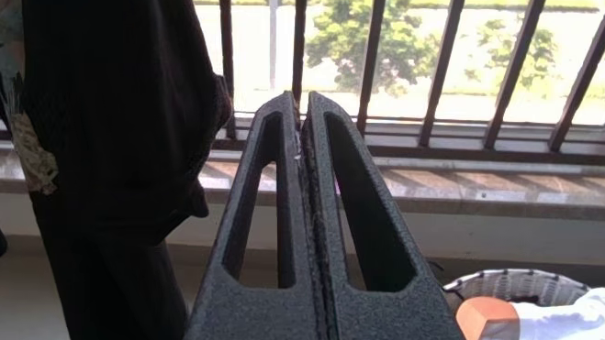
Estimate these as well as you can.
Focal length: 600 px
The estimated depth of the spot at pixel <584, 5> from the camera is 1.04 meters.
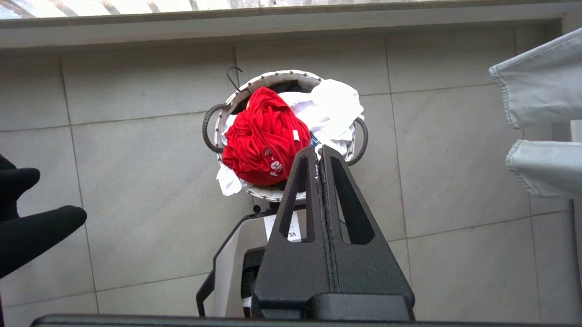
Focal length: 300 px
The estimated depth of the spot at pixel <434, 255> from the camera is 1.31 meters.
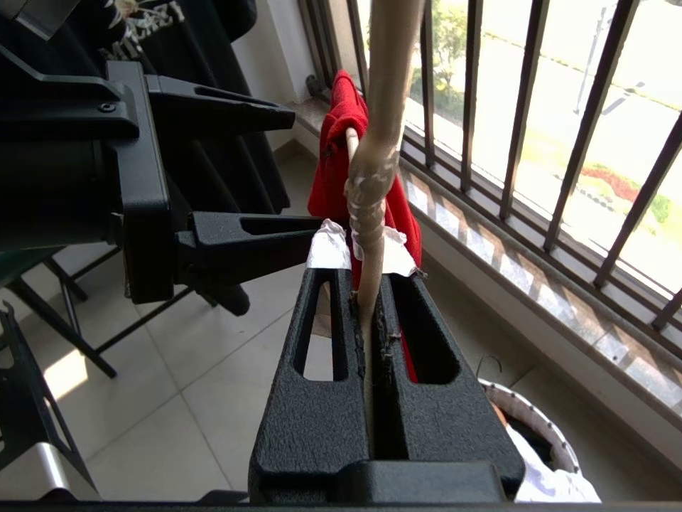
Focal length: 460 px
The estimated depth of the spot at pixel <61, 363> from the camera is 1.70 meters.
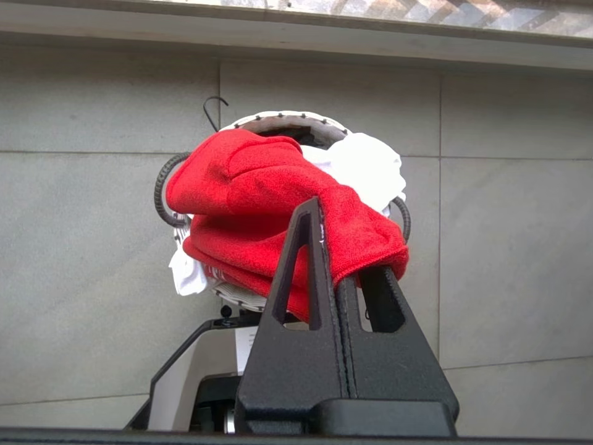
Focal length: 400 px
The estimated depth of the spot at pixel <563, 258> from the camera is 1.26 meters.
